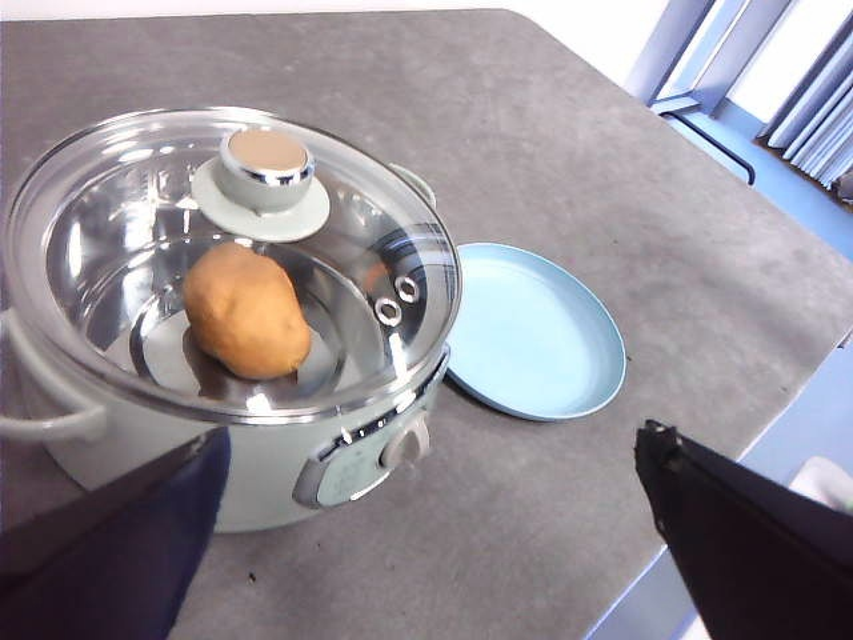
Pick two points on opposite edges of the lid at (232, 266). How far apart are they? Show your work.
Physical size: about 23.2 cm
Endpoints: (16, 196), (446, 335)
Size in pixels = sqrt((446 - 16)^2 + (335 - 196)^2) = 452 px
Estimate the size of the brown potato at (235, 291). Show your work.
Physical size: about 8.8 cm
Endpoints: (218, 245), (267, 377)
Size in pixels = sqrt((267 - 218)^2 + (377 - 245)^2) = 141 px
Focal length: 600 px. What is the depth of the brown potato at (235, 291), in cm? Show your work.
Depth = focal length * physical size / size in pixels = 600 * 8.8 / 141 = 37.4 cm
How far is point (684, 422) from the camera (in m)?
0.552
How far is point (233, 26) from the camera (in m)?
0.774
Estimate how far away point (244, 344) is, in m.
0.351
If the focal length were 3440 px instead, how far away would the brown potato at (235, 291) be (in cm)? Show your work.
Depth = focal length * physical size / size in pixels = 3440 * 8.8 / 141 = 214.7 cm
